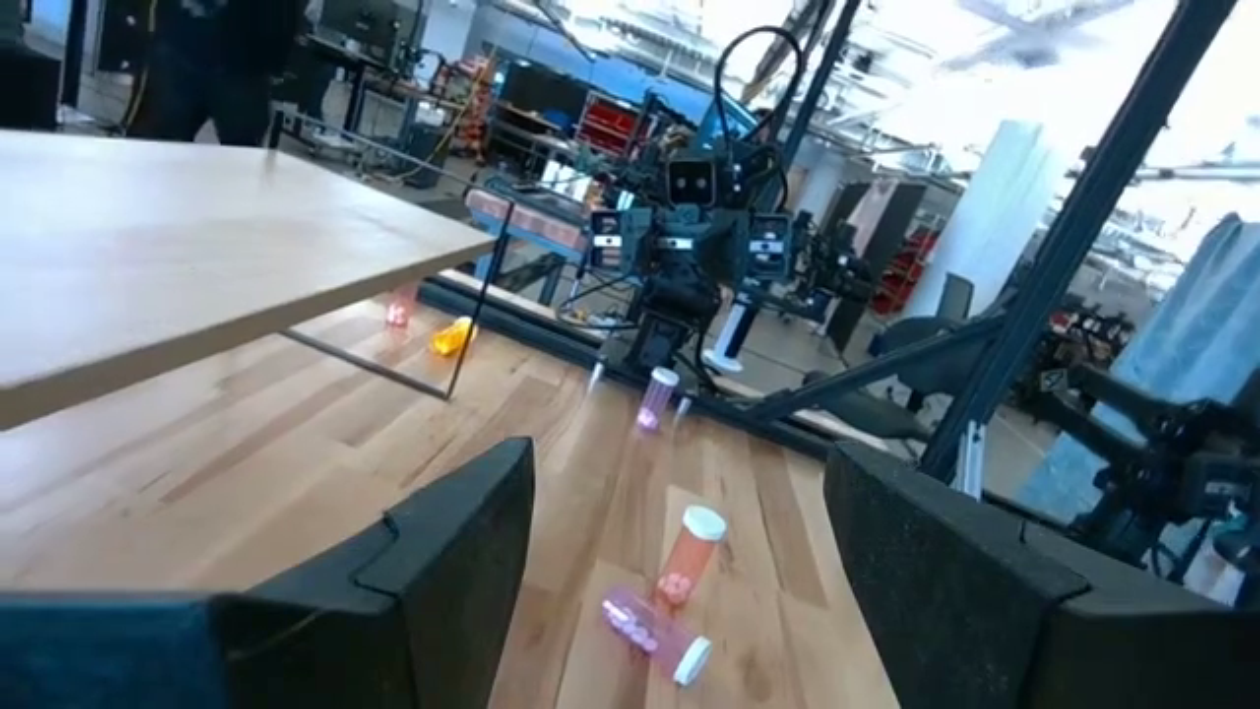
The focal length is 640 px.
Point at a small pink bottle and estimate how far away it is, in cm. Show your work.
Position in the image: (676, 648)
Edge pixels: (603, 603), (702, 667)
Apparent span = √((702 - 603)² + (667 - 603)²) = 118 px
Real span ≈ 6.9 cm
Depth = focal length · real span / apparent span = 640 · 6.9 / 118 = 37.4 cm
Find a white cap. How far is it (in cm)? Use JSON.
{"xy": [701, 520], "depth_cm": 39.7}
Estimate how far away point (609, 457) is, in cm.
56.8
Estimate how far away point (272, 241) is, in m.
0.31
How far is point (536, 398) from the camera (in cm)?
62.3
